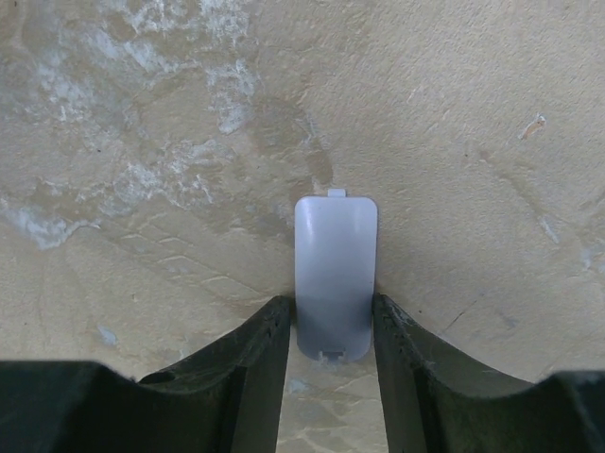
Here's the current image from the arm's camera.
Q: I'm wondering how far the surface at (283, 301) is from the surface at (105, 426). Give it in meters. Reply in plain English.
A: The surface at (105, 426) and the surface at (283, 301) sit about 0.096 metres from each other.
Q: Looking at this photo, what's the depth of the surface at (292, 176)? Give it in meters. Reply in plain English.
A: In camera coordinates, the surface at (292, 176) has a depth of 0.135 metres.
Q: Tell me the distance from the camera to the surface at (389, 306). Give it in meters. Reply in plain English.
A: The z-distance from the camera to the surface at (389, 306) is 0.124 metres.
Q: Find the depth of the surface at (206, 310). Give it in meters. Reply in plain English.
A: The surface at (206, 310) has a depth from the camera of 0.156 metres.
Q: Work out how far the surface at (283, 301) is from the camera's viewpoint. Give it in meters. Reply in plain English.
A: The camera is separated from the surface at (283, 301) by 0.133 metres.
Q: What depth does the camera see the surface at (193, 337) at? Give it in meters. Reply in plain English.
A: In this image, the depth of the surface at (193, 337) is roughly 0.160 metres.
